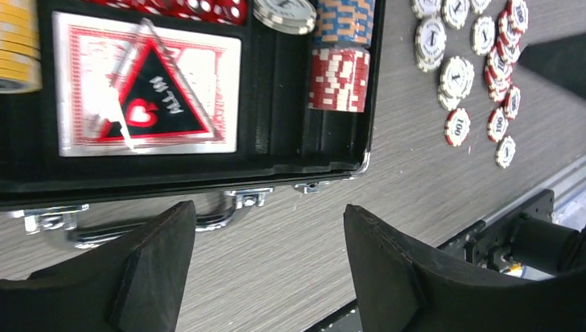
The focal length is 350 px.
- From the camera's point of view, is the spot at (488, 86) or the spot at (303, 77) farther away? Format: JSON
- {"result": "spot at (488, 86)"}
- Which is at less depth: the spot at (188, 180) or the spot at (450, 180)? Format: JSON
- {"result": "spot at (188, 180)"}
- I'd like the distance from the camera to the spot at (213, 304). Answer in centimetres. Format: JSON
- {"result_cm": 25.0}
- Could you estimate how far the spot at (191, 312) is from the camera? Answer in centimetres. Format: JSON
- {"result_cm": 24.1}
